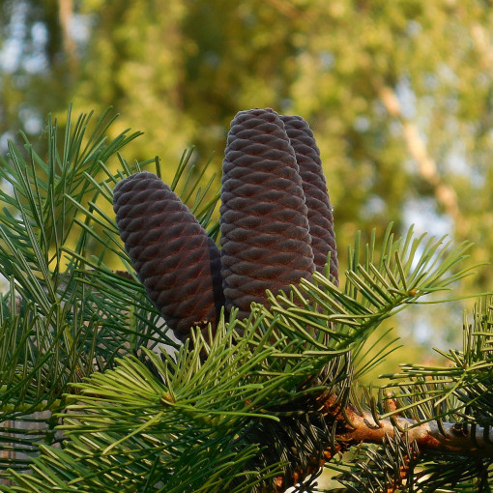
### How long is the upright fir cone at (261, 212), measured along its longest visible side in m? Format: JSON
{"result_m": 0.094}

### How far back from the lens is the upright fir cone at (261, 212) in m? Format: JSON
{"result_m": 0.597}

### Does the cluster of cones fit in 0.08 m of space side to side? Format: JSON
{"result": false}

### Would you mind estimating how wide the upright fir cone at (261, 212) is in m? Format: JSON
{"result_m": 0.042}

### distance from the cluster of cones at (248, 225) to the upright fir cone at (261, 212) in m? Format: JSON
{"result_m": 0.009}

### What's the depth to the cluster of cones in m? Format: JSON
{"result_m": 0.596}

